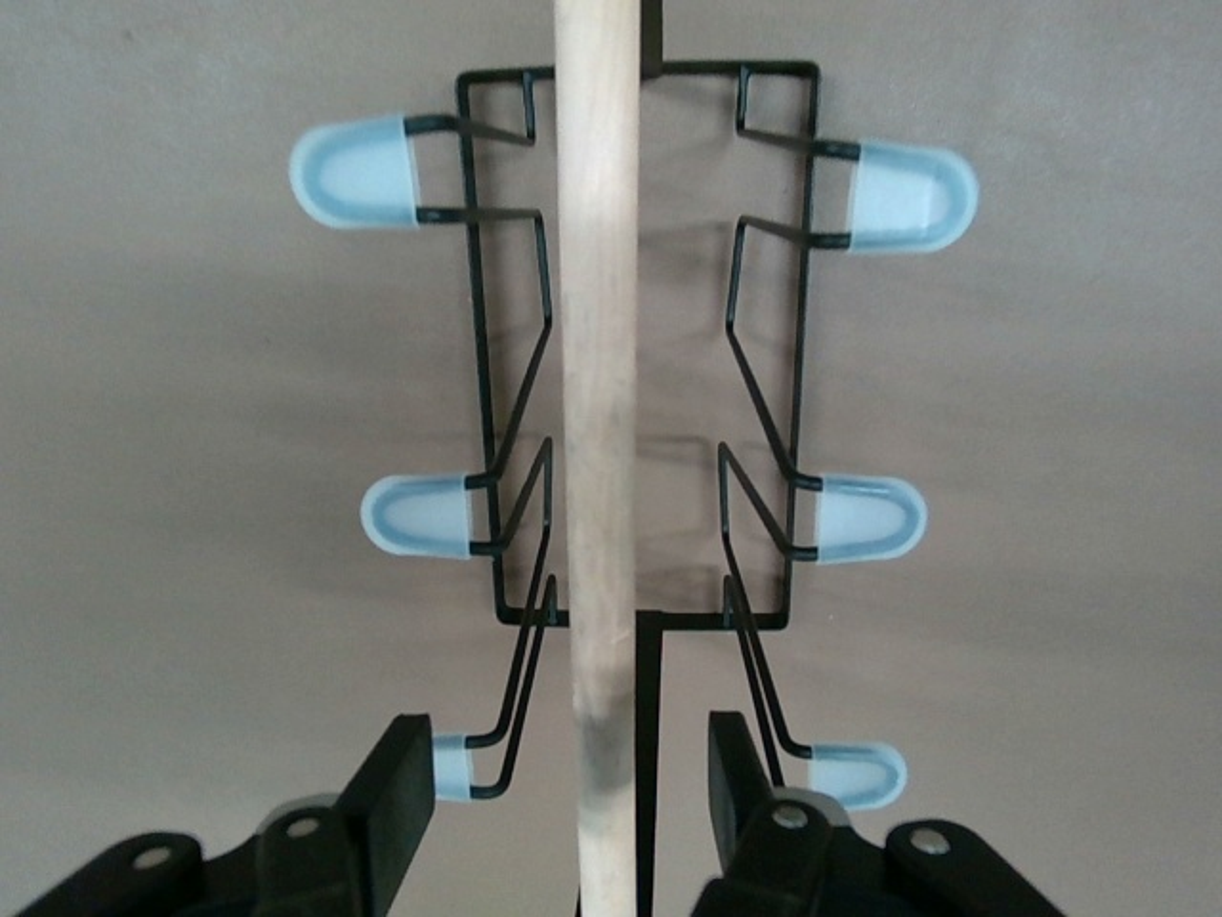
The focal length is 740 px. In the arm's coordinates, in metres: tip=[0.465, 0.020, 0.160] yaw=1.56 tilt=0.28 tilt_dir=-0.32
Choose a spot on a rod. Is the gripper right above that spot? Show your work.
Rod: at (596, 29)
Going straight down, the gripper lands at: (570, 746)
Error right in the picture ≈ 0.010 m
Error up in the picture ≈ 0.139 m
Picture right, in the arm's axes = (cos(yaw), sin(yaw)) = (cos(1.56), sin(1.56)) = (0.011, 1.000)
Picture up, in the arm's axes = (-sin(yaw), cos(yaw)) = (-1.000, 0.011)
Move = error right × picture right + error up × picture up = 0.010 × (0.011, 1.000) + 0.139 × (-1.000, 0.011) = (-0.139, 0.012) m
Target = tip + move = (0.465, 0.020) + (-0.139, 0.012) = (0.326, 0.032) m
Distance to move = √((-0.139)² + 0.012²) = 0.140 m
Lined up (within 0.02 m)? 0.140 ≥ 0.02, so no
